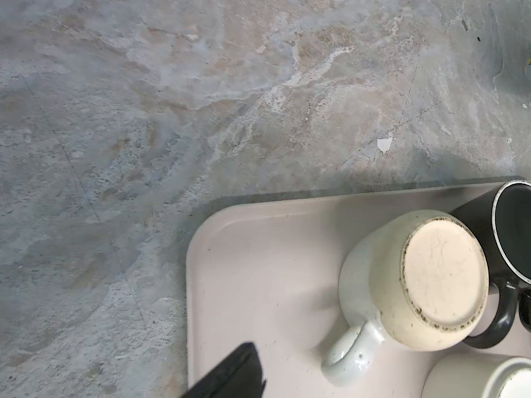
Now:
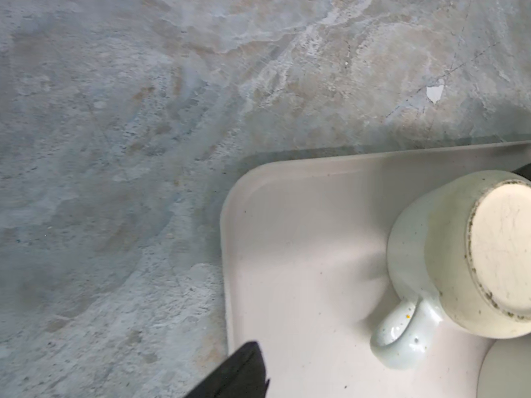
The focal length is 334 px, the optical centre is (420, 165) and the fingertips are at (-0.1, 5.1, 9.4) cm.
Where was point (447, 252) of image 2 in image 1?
[386, 277]
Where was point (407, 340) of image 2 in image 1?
[352, 356]
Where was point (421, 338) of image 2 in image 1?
[364, 353]
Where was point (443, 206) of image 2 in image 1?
[384, 240]
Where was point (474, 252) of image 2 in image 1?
[407, 275]
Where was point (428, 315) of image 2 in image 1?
[372, 334]
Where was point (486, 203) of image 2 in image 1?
[418, 236]
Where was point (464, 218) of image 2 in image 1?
[400, 248]
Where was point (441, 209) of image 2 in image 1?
[382, 242]
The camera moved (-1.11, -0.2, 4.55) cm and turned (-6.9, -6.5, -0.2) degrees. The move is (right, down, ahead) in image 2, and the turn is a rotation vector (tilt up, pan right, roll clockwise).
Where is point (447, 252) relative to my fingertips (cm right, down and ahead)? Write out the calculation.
In image 1: (386, 277)
Lens distortion: small
Without the rotation = (386, 277) rotated by (6.9, 6.5, 0.2) degrees = (424, 233)
Disparity in x = 424 − 447 = -23 px
Pixels from centre = 424 − 420 = 4 px
Depth = (focal length × move right − pixels from centre × move ahead) ÷ disparity = (334 × (-1.11) − 4 × 4.55) ÷ (-23) = (-370.74 − 18.2) ÷ (-23) = -388.94 ÷ (-23) = 16.9 cm
Right of the camera ≈ 1.4 cm
Down from the camera ≈ 4.1 cm
Offset = (right, down, depth) − fingertips = (1.4, 4.1, 16.9) − (-0.1, 5.1, 9.4) = (1.5, -1.0, 7.5) cm
Between the fingers? no
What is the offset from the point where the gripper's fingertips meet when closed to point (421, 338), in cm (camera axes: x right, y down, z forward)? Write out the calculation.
In image 1: (364, 353)
Lens distortion: small
Without the rotation = (364, 353) rotated by (6.9, 6.5, 0.2) degrees = (404, 301)
Disparity in y = 301 − 338 = -37 px
Pixels from centre = 301 − 165 = 136 px
Depth = (focal length × move down − pixels from centre × move ahead) ÷ disparity = (334 × (-0.2) − 136 × 4.55) ÷ (-37) = (-66.8 − 618.8) ÷ (-37) = -685.6 ÷ (-37) = 18.5 cm
Right of the camera ≈ 0.1 cm
Down from the camera ≈ 8.9 cm
Offset = (right, down, depth) − fingertips = (0.1, 8.9, 18.5) − (-0.1, 5.1, 9.4) = (0.2, 3.8, 9.1) cm
Between the fingers? no
